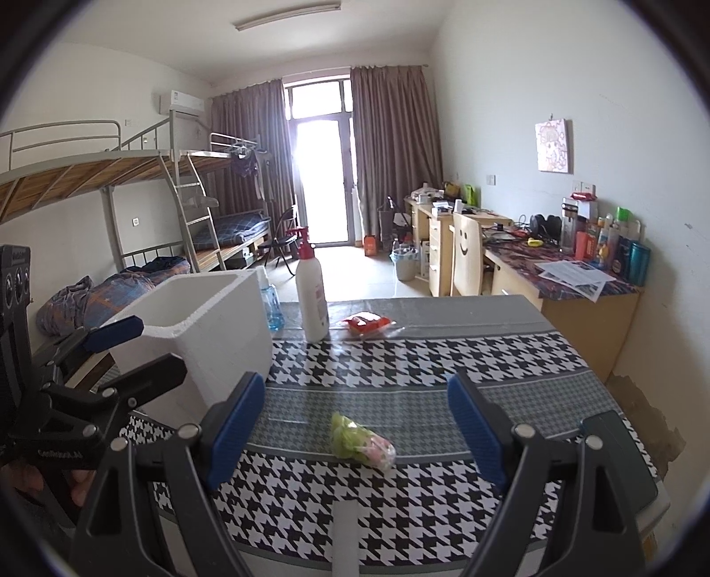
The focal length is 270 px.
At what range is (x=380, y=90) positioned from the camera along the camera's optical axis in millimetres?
2821

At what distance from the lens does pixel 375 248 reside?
3395 millimetres

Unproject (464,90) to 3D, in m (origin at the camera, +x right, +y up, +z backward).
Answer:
(1.047, 2.048, -1.863)

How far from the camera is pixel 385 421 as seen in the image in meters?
0.300

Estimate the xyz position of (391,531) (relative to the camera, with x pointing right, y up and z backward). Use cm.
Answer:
(3.1, -20.1, -17.6)

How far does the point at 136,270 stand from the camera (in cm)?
173.4

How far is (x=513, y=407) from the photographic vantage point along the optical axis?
0.945 feet

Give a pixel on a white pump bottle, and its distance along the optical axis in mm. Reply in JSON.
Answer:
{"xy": [311, 295], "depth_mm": 429}

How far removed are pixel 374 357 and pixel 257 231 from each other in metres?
3.234

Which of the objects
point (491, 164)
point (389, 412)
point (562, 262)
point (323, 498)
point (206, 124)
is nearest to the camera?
point (323, 498)

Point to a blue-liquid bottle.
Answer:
(271, 302)

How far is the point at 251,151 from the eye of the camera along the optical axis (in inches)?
99.66

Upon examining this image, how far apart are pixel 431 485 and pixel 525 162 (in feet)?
5.910

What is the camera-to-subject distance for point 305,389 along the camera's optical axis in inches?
14.27

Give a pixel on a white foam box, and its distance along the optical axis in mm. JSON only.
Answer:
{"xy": [200, 329], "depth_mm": 229}

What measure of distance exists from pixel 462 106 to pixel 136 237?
11.711ft

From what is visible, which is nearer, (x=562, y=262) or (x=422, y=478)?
(x=422, y=478)

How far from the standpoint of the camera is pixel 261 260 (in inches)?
135.30

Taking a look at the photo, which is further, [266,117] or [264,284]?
[266,117]

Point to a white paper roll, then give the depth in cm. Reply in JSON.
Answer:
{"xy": [346, 537], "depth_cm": 16.8}

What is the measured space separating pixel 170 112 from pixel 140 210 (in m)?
1.244
